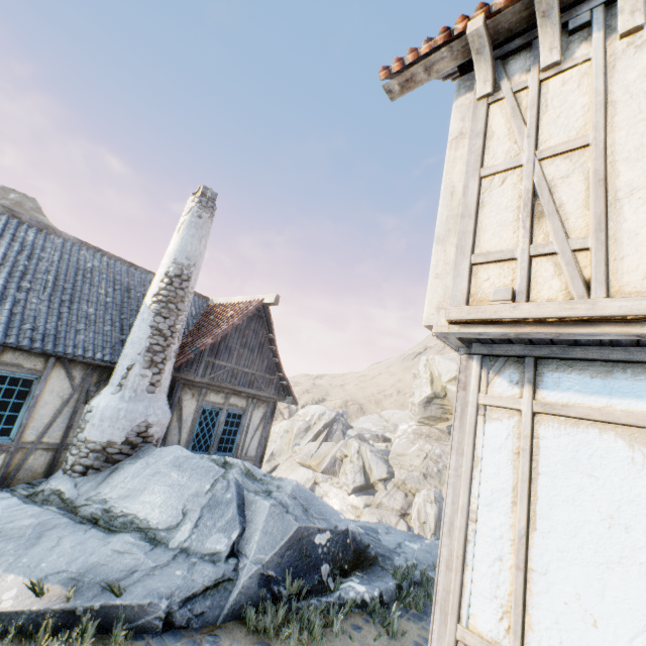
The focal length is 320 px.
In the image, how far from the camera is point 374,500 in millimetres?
28828

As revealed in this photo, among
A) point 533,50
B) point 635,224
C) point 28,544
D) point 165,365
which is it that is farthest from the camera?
point 165,365

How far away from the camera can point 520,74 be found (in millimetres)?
3150

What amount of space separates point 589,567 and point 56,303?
9.68 meters

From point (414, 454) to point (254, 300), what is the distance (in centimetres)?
2843

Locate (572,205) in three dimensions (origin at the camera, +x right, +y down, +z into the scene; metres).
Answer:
(1.89, -0.89, 2.45)

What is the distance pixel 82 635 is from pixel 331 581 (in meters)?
3.83

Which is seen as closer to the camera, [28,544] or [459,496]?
[459,496]

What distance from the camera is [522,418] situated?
106 inches

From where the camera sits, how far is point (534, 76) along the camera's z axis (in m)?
2.99

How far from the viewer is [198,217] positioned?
8461 millimetres

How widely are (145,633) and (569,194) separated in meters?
6.49

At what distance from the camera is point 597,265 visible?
86.2 inches

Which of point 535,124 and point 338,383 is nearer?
point 535,124

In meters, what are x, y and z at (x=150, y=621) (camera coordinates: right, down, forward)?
(-2.14, 3.70, 4.01)

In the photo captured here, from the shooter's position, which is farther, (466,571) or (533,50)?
(533,50)

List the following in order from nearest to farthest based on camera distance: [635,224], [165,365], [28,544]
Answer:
[635,224]
[28,544]
[165,365]

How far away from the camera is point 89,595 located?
3936 mm

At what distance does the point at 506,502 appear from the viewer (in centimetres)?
260

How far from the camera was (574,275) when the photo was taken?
2262 millimetres

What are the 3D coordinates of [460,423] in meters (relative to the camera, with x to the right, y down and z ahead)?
(1.28, 0.94, 3.01)

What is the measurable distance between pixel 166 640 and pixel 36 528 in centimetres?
272

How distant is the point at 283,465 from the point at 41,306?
101ft
